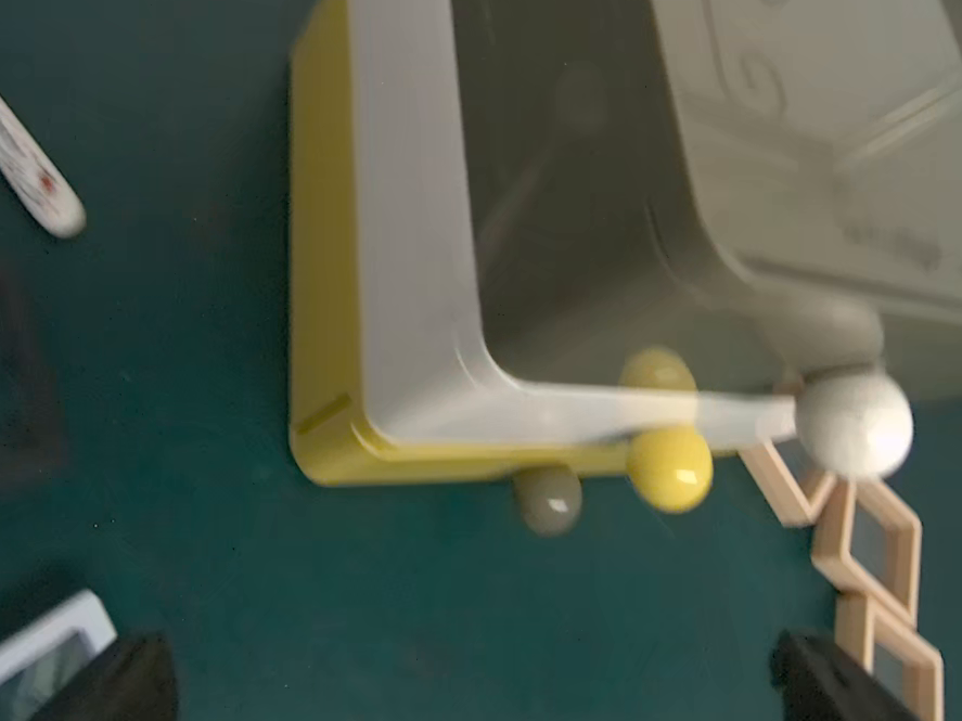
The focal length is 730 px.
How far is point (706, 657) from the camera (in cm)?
35.7
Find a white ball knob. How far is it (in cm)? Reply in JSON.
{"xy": [850, 402], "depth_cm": 18.6}
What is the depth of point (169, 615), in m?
0.246
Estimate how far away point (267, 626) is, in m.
0.260
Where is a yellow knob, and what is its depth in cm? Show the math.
Position in the image: (670, 452)
Opposite edges: (627, 468), (713, 468)
Apparent size = 713 - 627 = 86 px
Physical size ~ 2.9 cm
Depth = focal length * physical size / apparent size = 730 * 2.9 / 86 = 24.6 cm
